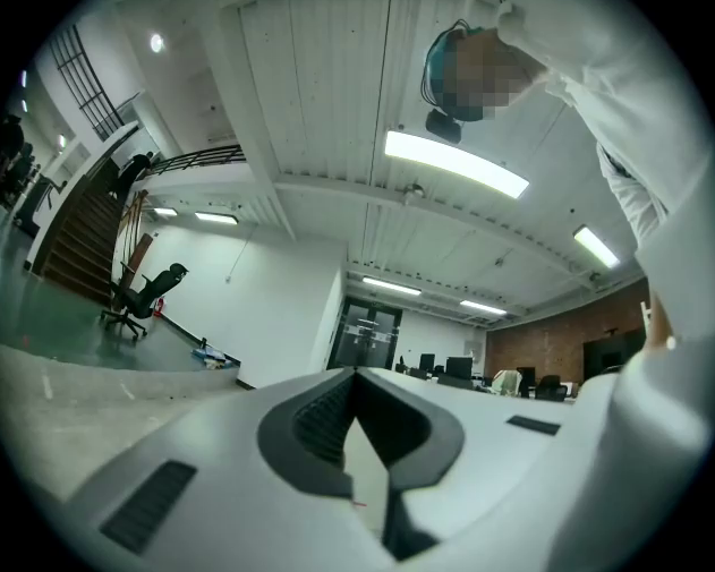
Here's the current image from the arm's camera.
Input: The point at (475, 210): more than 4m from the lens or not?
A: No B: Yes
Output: A
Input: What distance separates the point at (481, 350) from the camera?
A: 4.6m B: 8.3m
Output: A
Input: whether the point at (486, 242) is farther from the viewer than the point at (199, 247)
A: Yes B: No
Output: B
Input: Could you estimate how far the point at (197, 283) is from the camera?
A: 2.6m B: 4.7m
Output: A
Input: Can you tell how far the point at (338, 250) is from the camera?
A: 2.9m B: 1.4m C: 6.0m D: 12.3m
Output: A
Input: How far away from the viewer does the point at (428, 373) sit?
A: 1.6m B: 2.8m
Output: B
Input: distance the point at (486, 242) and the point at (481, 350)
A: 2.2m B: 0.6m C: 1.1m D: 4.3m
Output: D
